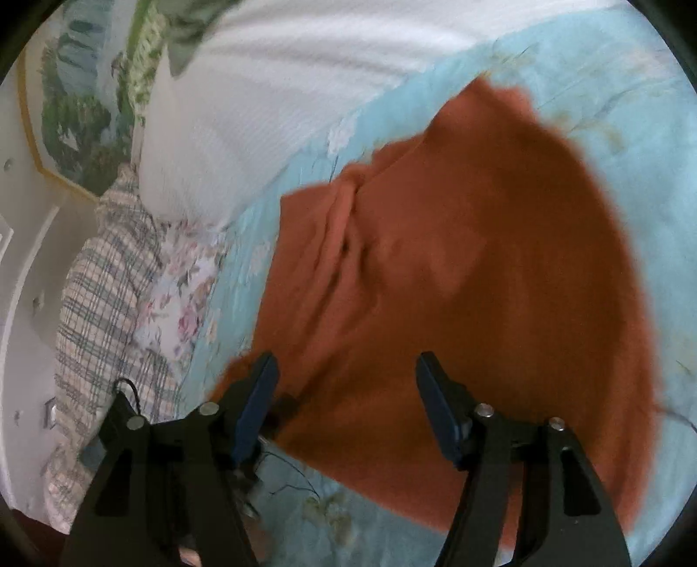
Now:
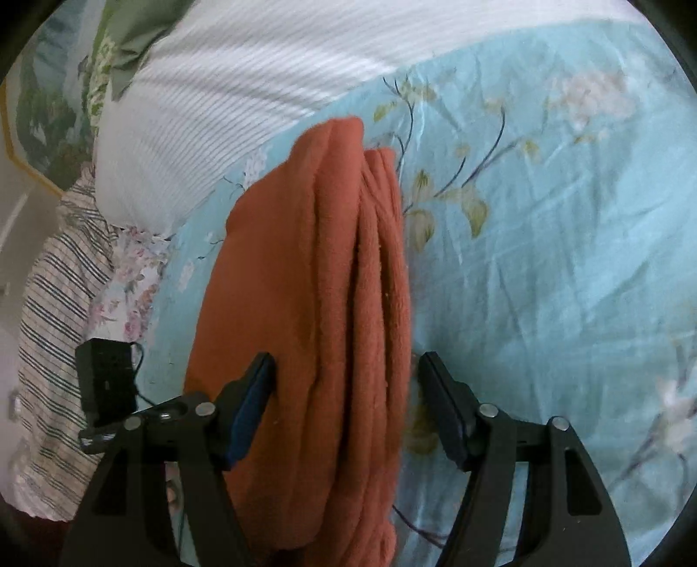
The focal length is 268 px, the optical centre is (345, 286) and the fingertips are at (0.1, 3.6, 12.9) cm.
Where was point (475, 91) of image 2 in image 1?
[567, 59]
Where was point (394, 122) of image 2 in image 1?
[505, 81]
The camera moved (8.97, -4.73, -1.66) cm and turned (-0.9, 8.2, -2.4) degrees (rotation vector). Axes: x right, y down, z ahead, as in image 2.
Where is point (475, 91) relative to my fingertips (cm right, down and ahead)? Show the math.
Match in image 1: (567, 59)
Lens distortion: too large to triangulate
Estimated depth ~ 14.1 cm
Right of the camera ~ 9.6 cm
Down from the camera ~ -14.4 cm
From the fingertips = (right, down, depth) - fingertips = (9.6, -14.4, 14.1) - (0.1, 3.6, 12.9) = (9.5, -18.0, 1.2) cm
Between the fingers? no
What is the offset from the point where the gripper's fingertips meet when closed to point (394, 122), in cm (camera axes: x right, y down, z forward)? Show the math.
Match in image 1: (505, 81)
Lens distortion: too large to triangulate
Estimated depth ~ 19.3 cm
Right of the camera ~ 4.1 cm
Down from the camera ~ -13.8 cm
From the fingertips = (right, down, depth) - fingertips = (4.1, -13.8, 19.3) - (0.1, 3.6, 12.9) = (4.0, -17.4, 6.4) cm
Between the fingers? no
